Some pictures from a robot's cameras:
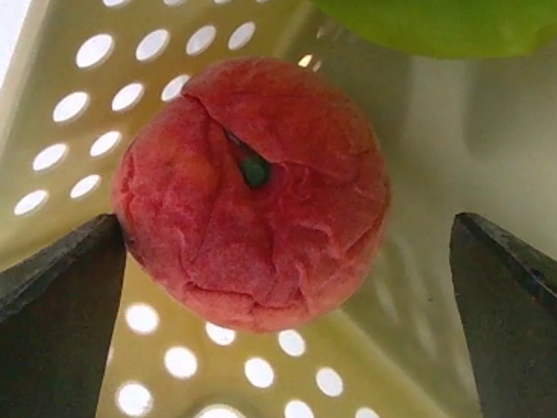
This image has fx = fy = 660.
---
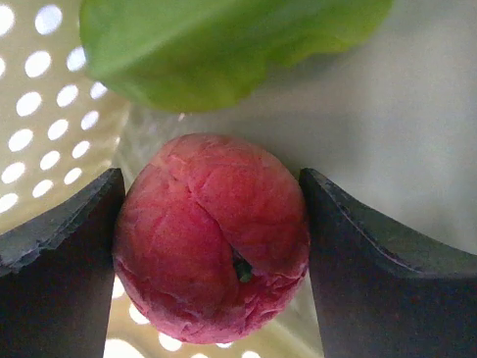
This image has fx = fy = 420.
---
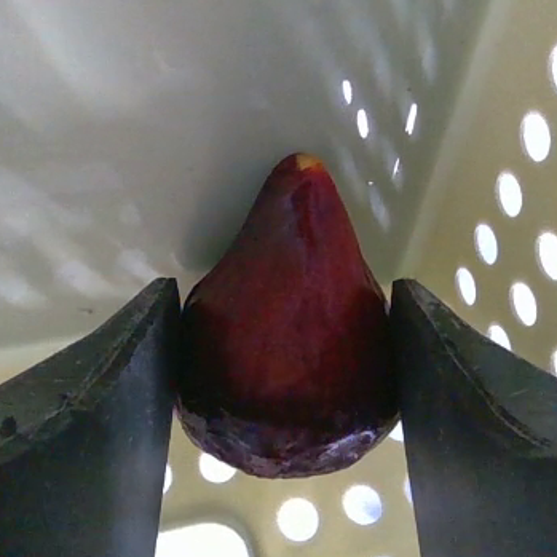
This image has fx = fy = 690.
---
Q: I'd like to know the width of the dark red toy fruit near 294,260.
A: The dark red toy fruit near 294,260 is approximately 1.6 in in width.
